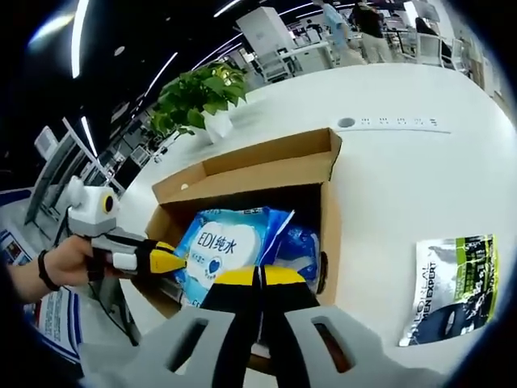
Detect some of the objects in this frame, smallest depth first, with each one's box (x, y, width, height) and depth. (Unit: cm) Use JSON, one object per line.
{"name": "blue plastic package", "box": [272, 225, 48, 67], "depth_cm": 14.4}
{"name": "blue plastic package", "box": [173, 207, 121, 99], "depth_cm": 16.3}
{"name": "cardboard box", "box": [135, 129, 207, 189], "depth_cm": 19.3}
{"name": "green potted plant", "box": [151, 62, 95, 80], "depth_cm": 45.6}
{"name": "white office chair", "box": [257, 52, 35, 31], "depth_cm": 251.6}

